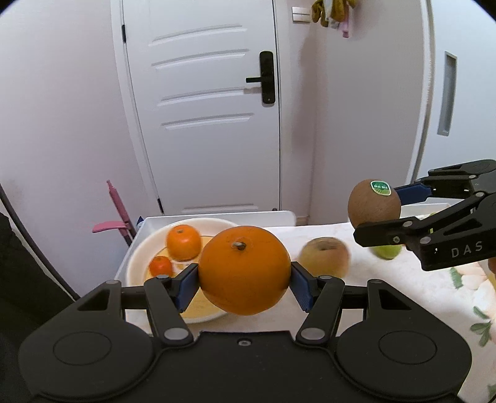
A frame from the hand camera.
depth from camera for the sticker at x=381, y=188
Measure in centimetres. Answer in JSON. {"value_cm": 16.7}
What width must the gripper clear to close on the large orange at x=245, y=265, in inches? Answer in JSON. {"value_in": 2.1}
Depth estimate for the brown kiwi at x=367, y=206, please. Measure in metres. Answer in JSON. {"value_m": 0.161}
